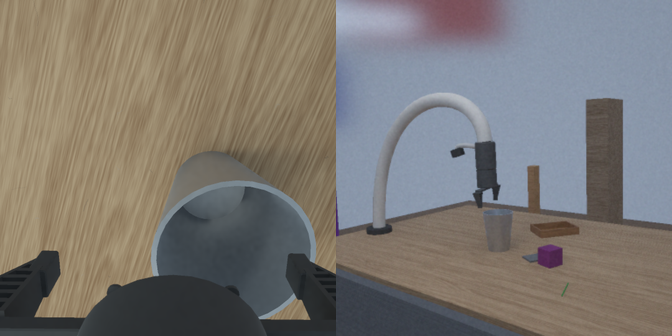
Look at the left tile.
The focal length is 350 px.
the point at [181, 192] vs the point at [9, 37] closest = the point at [181, 192]
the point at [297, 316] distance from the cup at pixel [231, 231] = 135 mm
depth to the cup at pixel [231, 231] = 280 mm
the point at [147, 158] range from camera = 292 mm
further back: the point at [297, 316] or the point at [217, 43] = the point at [297, 316]
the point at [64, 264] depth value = 322 mm
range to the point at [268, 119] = 281 mm
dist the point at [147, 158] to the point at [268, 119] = 105 mm
